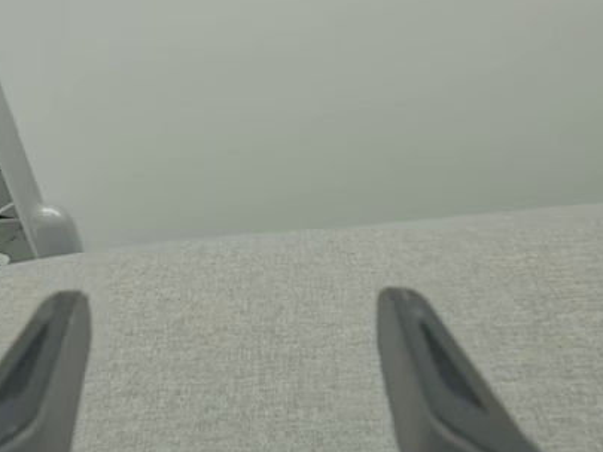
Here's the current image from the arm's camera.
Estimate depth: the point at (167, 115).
583 mm

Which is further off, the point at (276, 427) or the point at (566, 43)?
The point at (566, 43)

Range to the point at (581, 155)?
592 mm

